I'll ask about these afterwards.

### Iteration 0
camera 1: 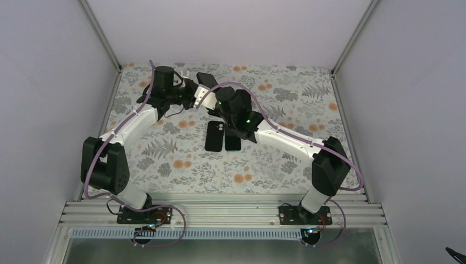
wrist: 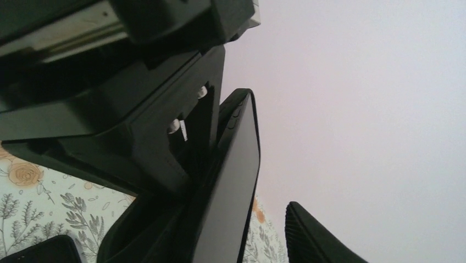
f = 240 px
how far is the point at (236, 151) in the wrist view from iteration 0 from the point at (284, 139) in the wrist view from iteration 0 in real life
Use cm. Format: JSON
{"value_cm": 39.4}
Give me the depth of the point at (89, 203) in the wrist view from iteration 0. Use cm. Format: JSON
{"value_cm": 29.6}

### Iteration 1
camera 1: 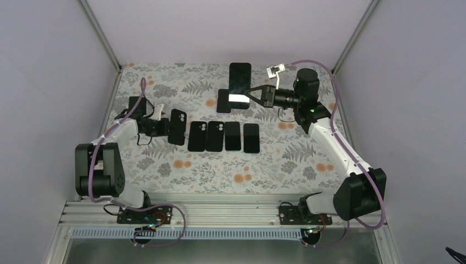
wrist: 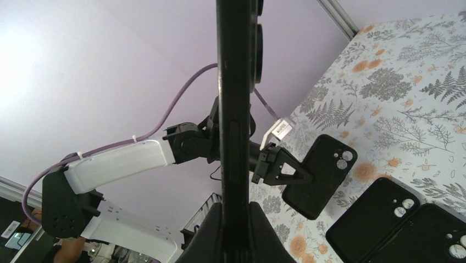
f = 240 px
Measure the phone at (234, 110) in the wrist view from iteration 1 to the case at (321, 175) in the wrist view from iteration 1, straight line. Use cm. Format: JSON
{"value_cm": 40.7}
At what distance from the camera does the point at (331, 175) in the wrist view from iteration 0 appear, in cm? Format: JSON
{"value_cm": 47.0}
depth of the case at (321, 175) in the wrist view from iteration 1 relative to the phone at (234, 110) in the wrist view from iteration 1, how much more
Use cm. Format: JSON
{"value_cm": 36.5}
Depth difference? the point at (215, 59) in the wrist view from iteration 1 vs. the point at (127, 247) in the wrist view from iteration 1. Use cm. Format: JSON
{"value_cm": 25.6}
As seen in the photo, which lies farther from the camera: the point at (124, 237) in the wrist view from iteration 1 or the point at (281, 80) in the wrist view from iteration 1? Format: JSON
{"value": "point at (281, 80) in the wrist view from iteration 1"}
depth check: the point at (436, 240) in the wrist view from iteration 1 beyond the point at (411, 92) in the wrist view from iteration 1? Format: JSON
{"value": false}
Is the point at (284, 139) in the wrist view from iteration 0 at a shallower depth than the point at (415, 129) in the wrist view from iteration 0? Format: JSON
{"value": false}
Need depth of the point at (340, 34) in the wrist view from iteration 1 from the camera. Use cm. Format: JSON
{"value_cm": 77.8}
